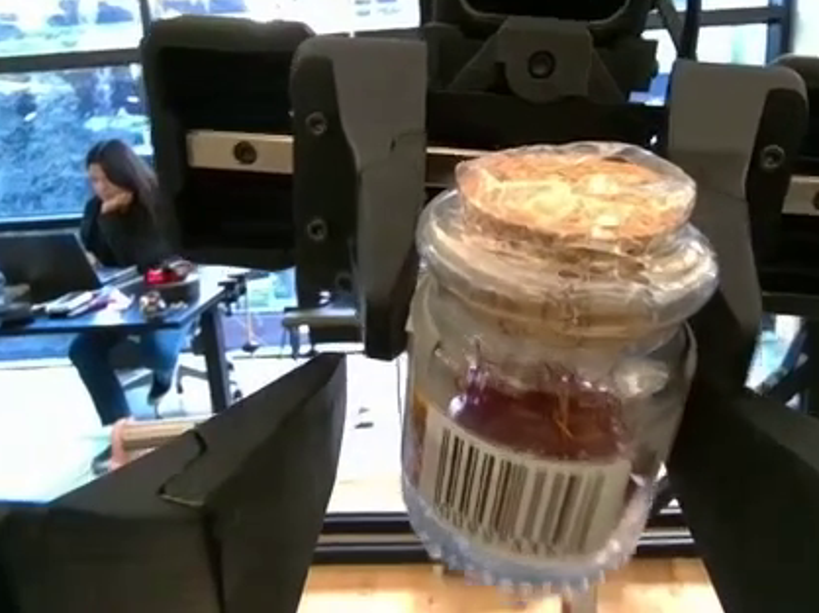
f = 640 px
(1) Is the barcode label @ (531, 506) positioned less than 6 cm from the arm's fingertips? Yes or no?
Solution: Yes.
